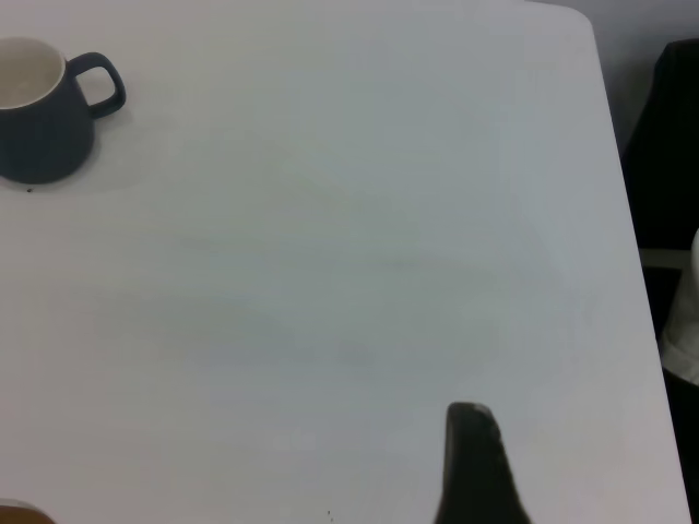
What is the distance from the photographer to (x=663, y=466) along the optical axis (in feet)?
1.544

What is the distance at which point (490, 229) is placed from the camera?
56.0cm

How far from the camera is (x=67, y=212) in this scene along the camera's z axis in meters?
0.530

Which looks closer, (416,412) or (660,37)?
(416,412)

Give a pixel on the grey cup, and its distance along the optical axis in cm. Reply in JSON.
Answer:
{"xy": [45, 110], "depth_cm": 48.5}

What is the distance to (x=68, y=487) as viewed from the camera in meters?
0.427

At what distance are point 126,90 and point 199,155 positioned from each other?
100 mm

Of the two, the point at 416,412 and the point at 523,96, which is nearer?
the point at 416,412

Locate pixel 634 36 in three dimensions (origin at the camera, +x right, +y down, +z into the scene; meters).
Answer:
(0.338, -0.269, 0.780)

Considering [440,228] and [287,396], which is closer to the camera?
[287,396]

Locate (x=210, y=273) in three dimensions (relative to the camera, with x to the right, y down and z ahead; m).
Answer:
(-0.103, 0.004, 0.514)

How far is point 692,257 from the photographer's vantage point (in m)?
0.724

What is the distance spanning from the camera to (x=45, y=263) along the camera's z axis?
506mm

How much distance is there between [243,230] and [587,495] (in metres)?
0.318

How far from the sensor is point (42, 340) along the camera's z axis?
0.475 m

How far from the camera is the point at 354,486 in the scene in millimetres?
444

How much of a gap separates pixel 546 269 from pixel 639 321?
81mm

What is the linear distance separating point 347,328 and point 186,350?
0.119 meters
